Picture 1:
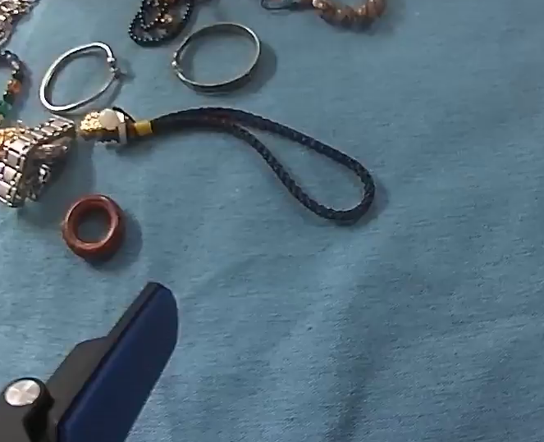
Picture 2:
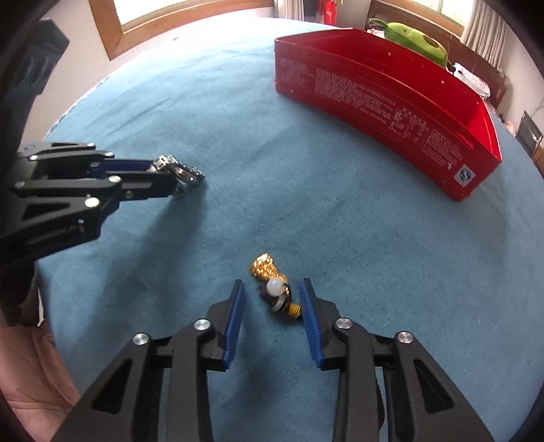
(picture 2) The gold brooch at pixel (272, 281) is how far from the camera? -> Approximately 4.5 inches
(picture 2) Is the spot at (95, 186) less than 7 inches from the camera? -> Yep
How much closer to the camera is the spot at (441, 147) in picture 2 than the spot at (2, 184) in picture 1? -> 3.7 inches
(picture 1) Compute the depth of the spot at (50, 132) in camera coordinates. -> Approximately 9.0 inches
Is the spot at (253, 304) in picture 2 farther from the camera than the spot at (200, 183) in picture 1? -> Nope
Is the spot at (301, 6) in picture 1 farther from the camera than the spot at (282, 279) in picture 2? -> Yep
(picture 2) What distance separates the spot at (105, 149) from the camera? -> Approximately 7.6 inches
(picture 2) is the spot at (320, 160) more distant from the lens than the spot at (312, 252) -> Yep
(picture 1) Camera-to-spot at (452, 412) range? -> Approximately 6.7 inches
